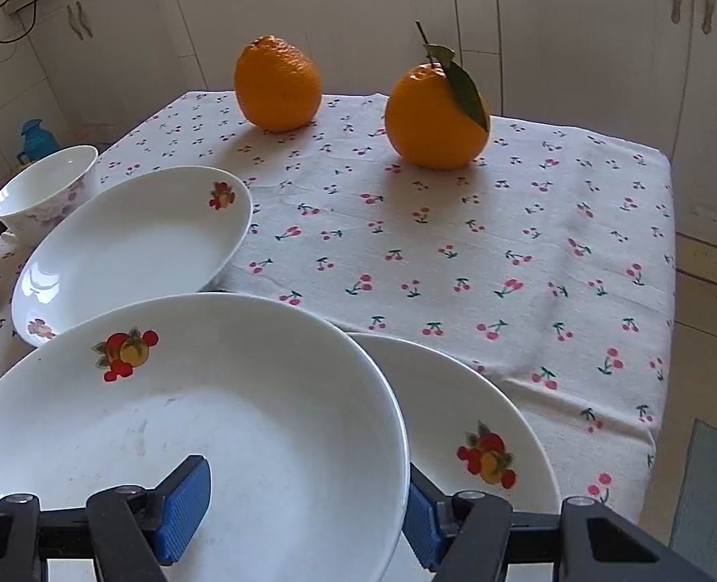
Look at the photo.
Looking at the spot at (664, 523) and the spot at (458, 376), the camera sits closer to the spot at (458, 376).
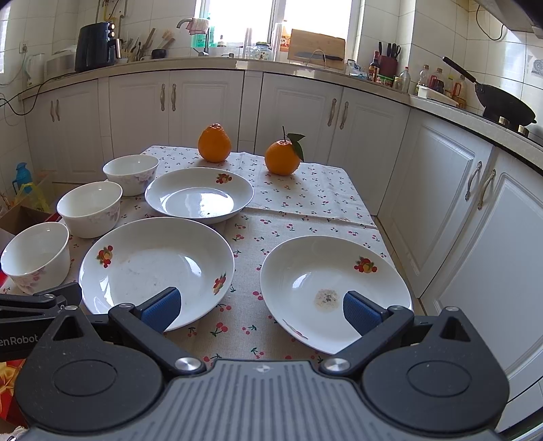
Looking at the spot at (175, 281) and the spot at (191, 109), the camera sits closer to the spot at (175, 281).
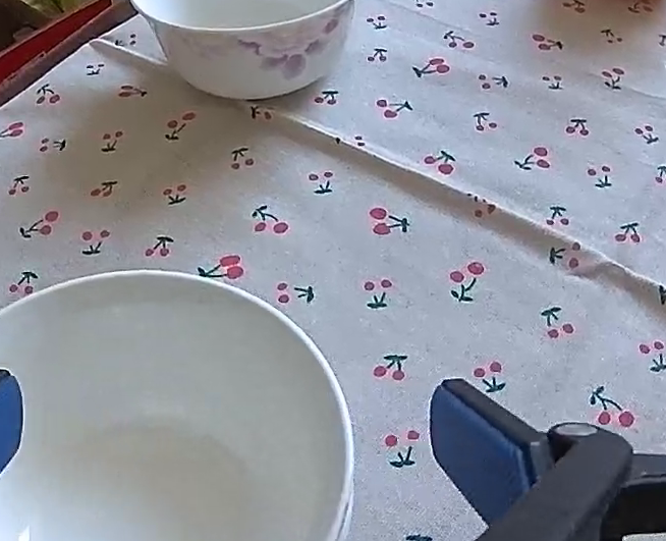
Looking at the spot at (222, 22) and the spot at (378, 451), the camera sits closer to the spot at (378, 451).
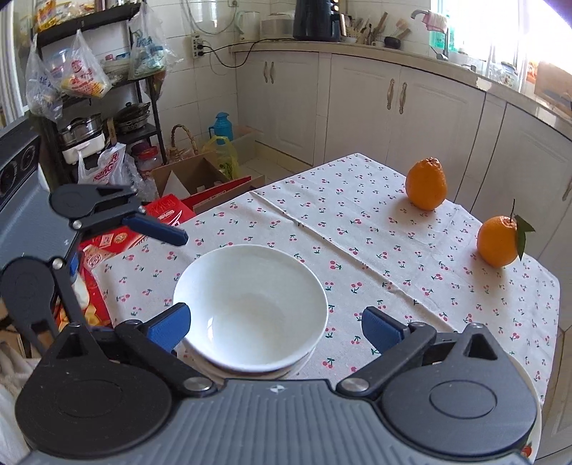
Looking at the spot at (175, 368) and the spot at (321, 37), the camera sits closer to the spot at (175, 368).
